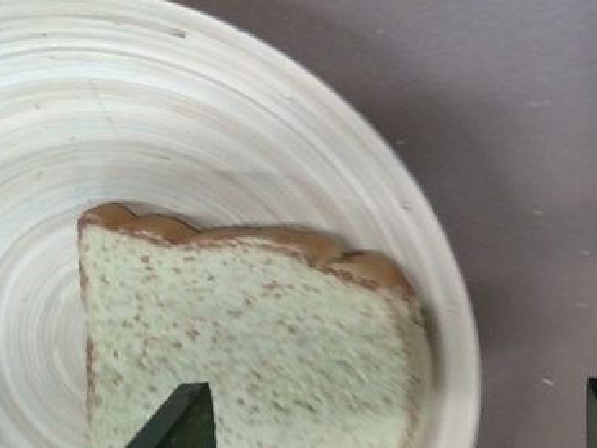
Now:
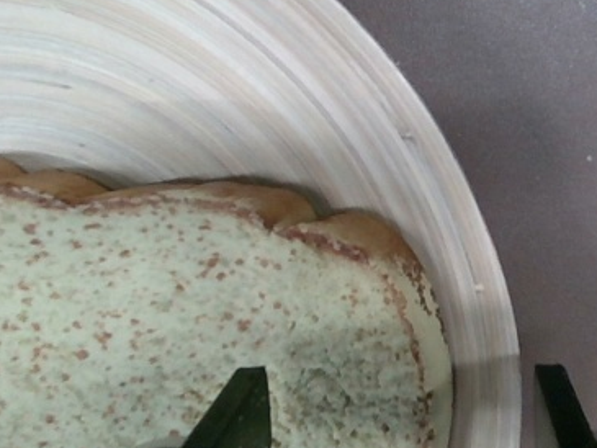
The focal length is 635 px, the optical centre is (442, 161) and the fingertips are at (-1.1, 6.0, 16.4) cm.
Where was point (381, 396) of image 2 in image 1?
[384, 379]
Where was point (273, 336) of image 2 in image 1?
[313, 337]
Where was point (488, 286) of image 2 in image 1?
[458, 308]
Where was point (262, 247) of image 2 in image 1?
[306, 278]
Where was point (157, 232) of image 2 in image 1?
[234, 265]
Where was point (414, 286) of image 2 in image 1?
[408, 307]
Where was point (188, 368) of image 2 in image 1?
[252, 357]
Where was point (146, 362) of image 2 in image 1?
[223, 352]
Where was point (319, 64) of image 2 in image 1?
[347, 156]
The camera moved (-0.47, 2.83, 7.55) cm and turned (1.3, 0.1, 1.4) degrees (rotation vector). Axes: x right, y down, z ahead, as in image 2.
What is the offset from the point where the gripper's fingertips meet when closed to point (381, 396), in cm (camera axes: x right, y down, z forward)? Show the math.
In image 1: (384, 379)
Lens distortion: small
Corrected for the turn = (384, 379) rotated by (-1.3, -0.1, -1.4) degrees = (388, 397)
Disparity in x = 388 - 381 = 7 px, too small to triangulate
Depth: about 16.0 cm
Right of the camera = (x - centre x) * depth / focal length = (381 - 442) * 16.0 / 635 = -1.5 cm
Down from the camera = (y - centre y) * depth / focal length = (396 - 161) * 16.0 / 635 = 5.9 cm
Offset = (right, down, depth) - fingertips = (-1.5, 5.9, 16.0) - (-1.1, 6.0, 16.4) = (-0.4, -0.1, -0.4) cm
If I closed now, would that point be between the fingertips? yes
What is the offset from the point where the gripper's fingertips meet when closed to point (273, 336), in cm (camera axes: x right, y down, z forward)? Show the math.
In image 1: (313, 337)
Lens distortion: small
Corrected for the turn = (313, 337) rotated by (-1.3, -0.1, -1.4) degrees = (316, 356)
Disparity in x = 316 - 273 = 43 px
Pixels from centre = 316 - 442 = -126 px
Depth = (focal length * move right - pixels from centre * move ahead) / disparity = (635 * (-0.47) - (-126) * 7.55) / 43 = (-298.45 - (-951.3)) / 43 = 652.85 / 43 = 15.2 cm
Right of the camera = (x - centre x) * depth / focal length = (273 - 442) * 15.2 / 635 = -4.0 cm
Down from the camera = (y - centre y) * depth / focal length = (336 - 161) * 15.2 / 635 = 4.2 cm
Offset = (right, down, depth) - fingertips = (-4.0, 4.2, 15.2) - (-1.1, 6.0, 16.4) = (-2.9, -1.8, -1.2) cm
If I closed now, would that point be between the fingertips? no
